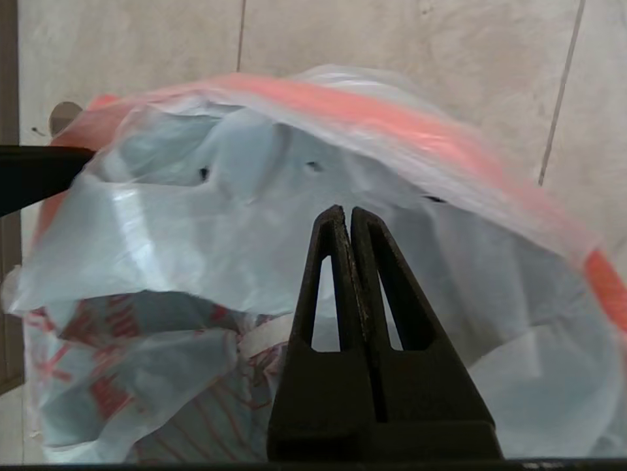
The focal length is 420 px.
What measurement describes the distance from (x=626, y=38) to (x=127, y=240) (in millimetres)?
399

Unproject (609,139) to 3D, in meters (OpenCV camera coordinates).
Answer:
(0.245, -0.080, 0.347)

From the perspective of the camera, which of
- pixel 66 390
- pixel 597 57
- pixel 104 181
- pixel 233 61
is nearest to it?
pixel 104 181

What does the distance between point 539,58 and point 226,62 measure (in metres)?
0.297

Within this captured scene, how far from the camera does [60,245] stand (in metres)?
0.158

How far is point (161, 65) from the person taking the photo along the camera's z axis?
0.466 m

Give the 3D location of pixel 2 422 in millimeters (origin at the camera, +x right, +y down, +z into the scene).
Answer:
(-473, 284, 638)

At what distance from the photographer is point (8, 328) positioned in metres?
0.579

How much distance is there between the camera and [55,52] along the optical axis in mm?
507

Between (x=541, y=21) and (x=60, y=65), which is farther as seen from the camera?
(x=60, y=65)

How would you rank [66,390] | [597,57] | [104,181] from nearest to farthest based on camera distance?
[104,181] → [66,390] → [597,57]

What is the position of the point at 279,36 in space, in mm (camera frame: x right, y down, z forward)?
(-35, -199, 421)

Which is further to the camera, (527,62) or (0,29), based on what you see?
(0,29)

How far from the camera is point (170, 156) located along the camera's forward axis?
163 millimetres

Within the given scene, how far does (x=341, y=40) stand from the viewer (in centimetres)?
40.3

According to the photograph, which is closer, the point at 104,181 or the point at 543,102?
the point at 104,181

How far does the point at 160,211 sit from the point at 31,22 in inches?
20.54

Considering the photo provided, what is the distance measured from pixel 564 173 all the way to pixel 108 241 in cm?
36.1

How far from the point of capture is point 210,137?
0.158 meters

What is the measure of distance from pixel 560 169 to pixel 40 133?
0.588m

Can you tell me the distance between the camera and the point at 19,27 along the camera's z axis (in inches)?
20.34

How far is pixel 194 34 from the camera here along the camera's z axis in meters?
0.448

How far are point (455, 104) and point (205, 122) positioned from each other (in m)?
0.289
